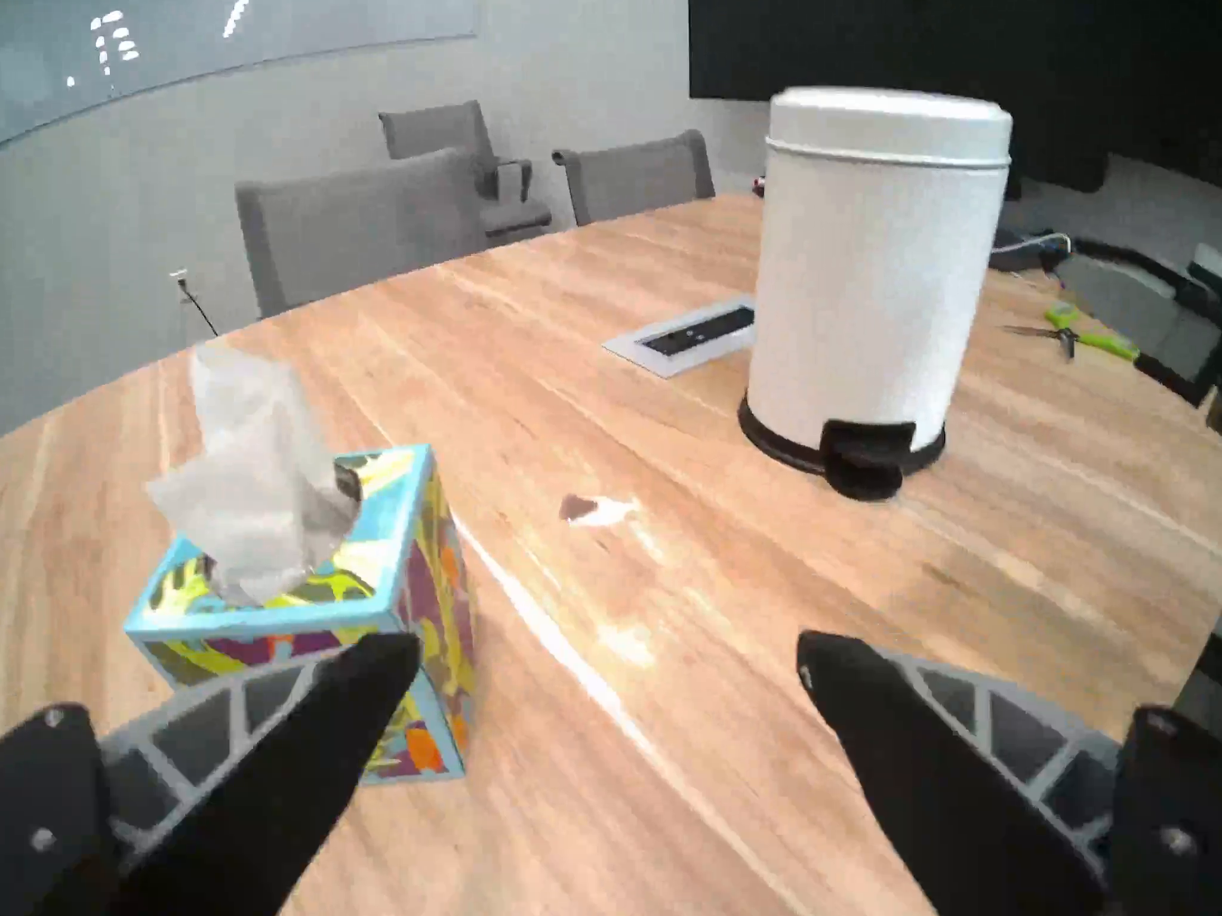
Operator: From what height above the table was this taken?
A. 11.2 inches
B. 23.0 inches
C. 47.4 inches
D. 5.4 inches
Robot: A.
